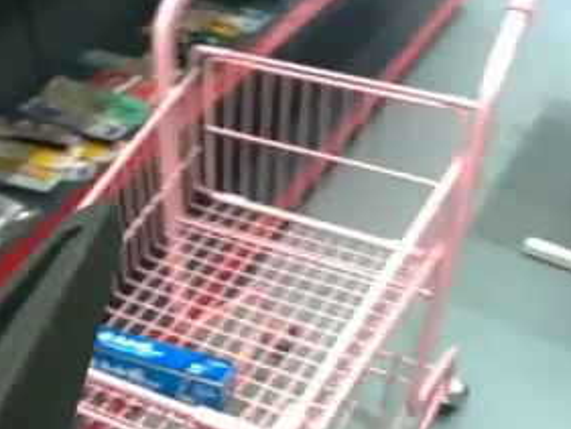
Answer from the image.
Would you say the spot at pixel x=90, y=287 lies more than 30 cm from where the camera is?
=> No
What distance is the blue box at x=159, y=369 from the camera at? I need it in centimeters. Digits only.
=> 66.4
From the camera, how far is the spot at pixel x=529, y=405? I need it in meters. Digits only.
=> 1.322
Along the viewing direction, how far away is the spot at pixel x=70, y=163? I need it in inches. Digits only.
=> 44.7
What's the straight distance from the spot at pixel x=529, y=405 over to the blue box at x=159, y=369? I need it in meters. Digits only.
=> 0.931
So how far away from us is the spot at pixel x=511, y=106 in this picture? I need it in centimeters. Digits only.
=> 204.5
